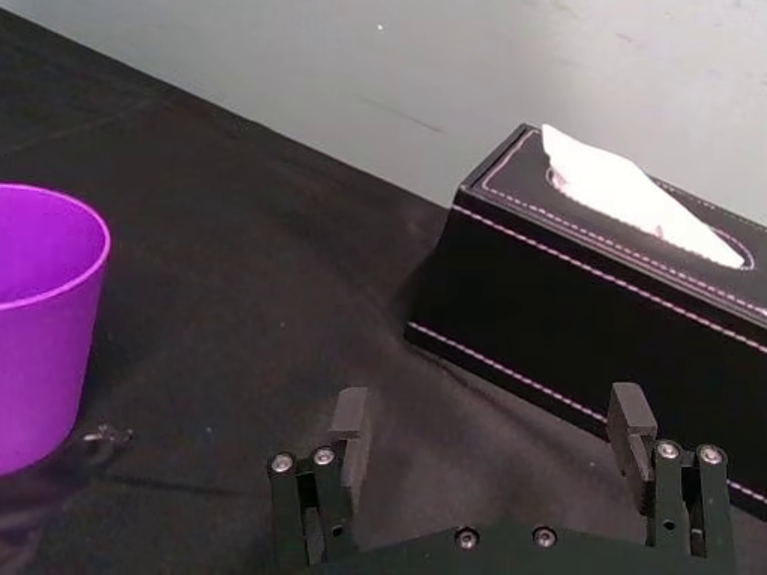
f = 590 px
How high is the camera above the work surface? 20.9 cm
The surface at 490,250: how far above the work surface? 7.0 cm
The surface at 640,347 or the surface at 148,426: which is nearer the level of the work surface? The surface at 148,426
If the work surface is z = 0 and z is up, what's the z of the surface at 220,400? 0.0 cm
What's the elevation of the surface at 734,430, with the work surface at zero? 3.8 cm
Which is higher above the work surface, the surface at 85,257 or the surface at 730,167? The surface at 85,257
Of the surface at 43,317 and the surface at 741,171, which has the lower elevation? The surface at 741,171
